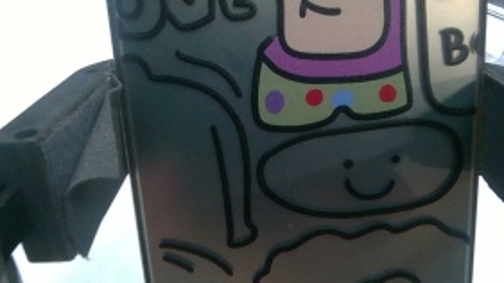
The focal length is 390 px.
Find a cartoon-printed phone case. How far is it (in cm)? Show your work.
Location: (296, 4)
Edges: (124, 105), (474, 105)
Apparent span = 474 - 124 = 350 px
Actual span: about 7.1 cm
Distance = focal length * actual span / apparent span = 390 * 7.1 / 350 = 7.9 cm
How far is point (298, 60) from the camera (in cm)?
7.4
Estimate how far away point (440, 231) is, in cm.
8.4
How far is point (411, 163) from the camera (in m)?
0.080
